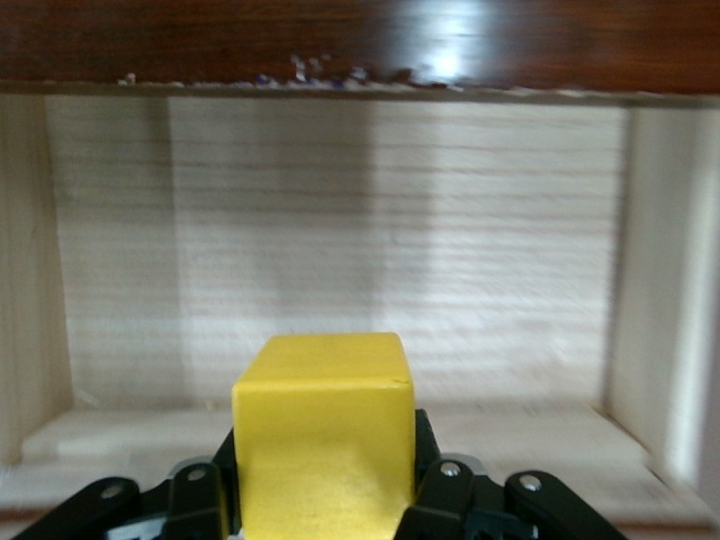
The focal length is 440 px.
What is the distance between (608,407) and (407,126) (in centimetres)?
18.5

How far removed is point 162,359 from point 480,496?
19.3 cm

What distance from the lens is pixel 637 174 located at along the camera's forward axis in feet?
0.720

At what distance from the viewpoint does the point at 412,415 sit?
121 millimetres

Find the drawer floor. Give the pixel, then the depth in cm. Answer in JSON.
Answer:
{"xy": [471, 270], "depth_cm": 23.0}

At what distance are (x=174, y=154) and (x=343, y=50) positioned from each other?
13.0 cm

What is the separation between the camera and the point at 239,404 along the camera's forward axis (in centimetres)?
11.9

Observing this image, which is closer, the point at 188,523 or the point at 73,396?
the point at 188,523

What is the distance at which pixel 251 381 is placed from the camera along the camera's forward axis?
12.1 cm

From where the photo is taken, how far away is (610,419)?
0.754 feet

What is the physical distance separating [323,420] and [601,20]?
14.6 cm

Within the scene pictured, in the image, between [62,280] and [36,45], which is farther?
[62,280]

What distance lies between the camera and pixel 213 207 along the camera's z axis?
0.755 feet

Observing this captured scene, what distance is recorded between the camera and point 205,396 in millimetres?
242

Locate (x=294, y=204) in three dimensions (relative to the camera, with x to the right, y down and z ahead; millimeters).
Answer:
(-36, -36, 229)

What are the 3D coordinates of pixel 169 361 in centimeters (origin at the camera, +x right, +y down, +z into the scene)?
(-10.8, 5.0, 24.1)

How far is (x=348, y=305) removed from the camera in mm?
234

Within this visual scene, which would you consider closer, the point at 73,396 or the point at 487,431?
the point at 487,431

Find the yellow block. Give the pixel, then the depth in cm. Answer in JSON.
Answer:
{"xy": [323, 428], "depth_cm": 12.0}
